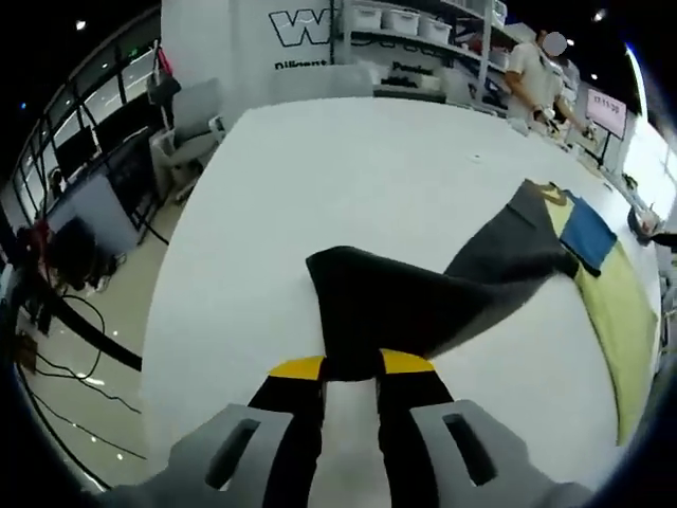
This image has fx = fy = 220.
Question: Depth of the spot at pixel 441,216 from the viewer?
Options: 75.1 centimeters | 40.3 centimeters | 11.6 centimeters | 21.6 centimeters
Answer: 21.6 centimeters

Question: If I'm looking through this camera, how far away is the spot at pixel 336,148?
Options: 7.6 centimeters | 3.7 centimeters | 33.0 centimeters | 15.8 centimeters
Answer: 33.0 centimeters

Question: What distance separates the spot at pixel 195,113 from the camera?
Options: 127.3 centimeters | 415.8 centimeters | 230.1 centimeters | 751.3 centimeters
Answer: 127.3 centimeters

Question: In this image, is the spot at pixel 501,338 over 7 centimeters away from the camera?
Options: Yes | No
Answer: Yes

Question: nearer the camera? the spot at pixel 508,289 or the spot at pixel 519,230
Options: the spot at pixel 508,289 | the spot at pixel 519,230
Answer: the spot at pixel 508,289

